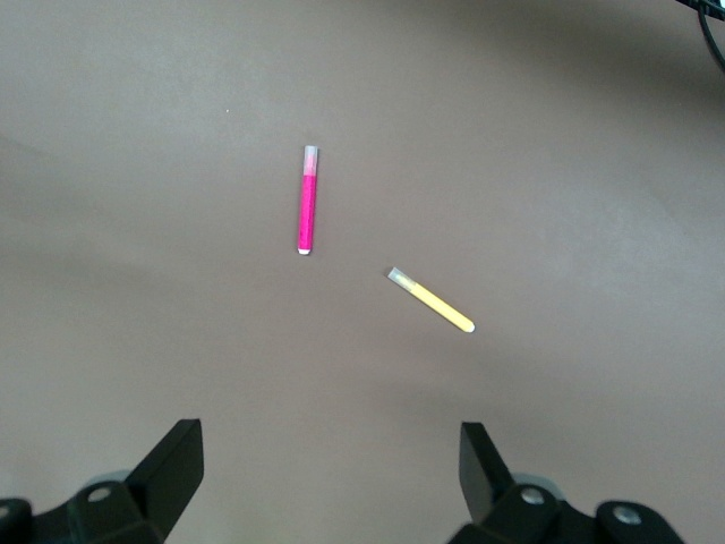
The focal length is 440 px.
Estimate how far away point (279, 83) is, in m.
0.53
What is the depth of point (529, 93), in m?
0.54
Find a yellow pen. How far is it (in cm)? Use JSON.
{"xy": [414, 288], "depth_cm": 56.4}
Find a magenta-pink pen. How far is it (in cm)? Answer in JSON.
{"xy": [310, 152], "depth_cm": 53.7}
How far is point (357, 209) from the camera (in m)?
0.55
